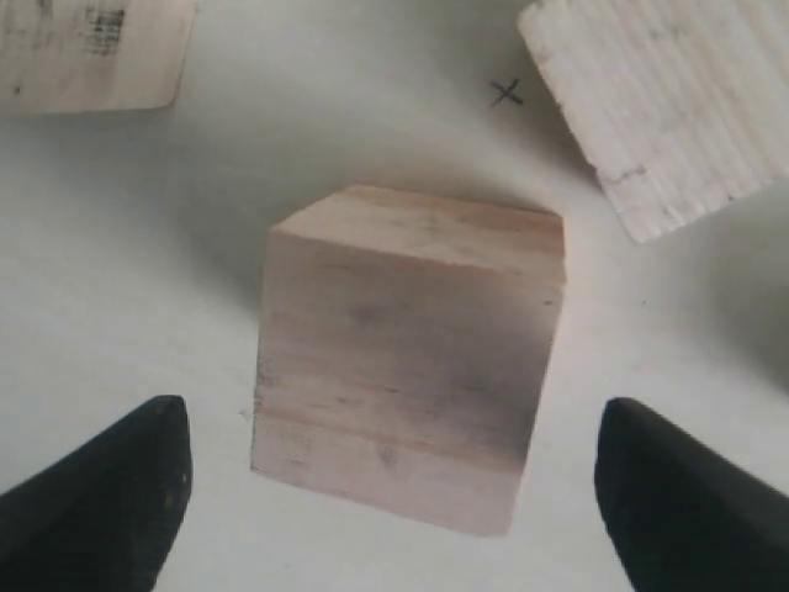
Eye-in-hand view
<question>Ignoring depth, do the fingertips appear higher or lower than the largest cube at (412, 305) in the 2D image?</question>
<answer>The fingertips are lower in the 2D image.</answer>
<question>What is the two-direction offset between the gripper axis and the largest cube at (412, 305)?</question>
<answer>Shift 0.2 inches right and 1.0 inches up.</answer>
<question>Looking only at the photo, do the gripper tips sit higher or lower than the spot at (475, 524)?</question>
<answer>The gripper tips are higher in the photo.</answer>
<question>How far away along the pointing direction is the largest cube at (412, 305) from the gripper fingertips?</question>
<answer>Around 0.3 inches to go.</answer>
